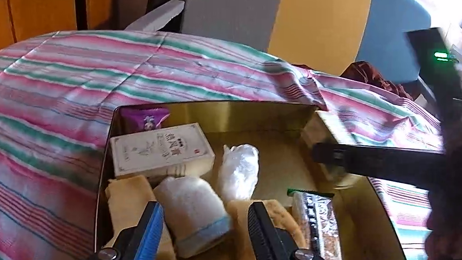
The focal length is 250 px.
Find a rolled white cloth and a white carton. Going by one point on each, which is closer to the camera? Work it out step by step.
Rolled white cloth: at (190, 215), depth ~ 20.6 cm
White carton: at (160, 150), depth ~ 24.5 cm
Compare the depths: 20.6 < 24.5
Closer to the camera: rolled white cloth
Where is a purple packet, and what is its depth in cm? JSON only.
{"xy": [146, 120], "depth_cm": 28.5}
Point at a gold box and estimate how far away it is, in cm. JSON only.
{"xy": [250, 113], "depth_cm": 33.2}
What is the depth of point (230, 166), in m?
0.263
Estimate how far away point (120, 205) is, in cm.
19.2
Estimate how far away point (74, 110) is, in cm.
35.4
